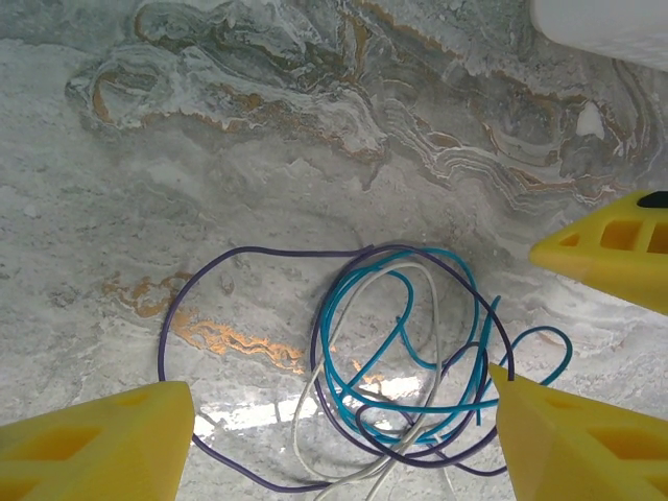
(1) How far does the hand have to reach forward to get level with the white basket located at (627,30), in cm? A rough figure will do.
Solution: 10 centimeters
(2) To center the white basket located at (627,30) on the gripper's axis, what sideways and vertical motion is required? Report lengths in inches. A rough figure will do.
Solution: Right by 4 inches / up by 3 inches
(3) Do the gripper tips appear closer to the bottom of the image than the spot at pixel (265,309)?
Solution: Yes
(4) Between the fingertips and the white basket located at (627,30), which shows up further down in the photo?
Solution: The fingertips
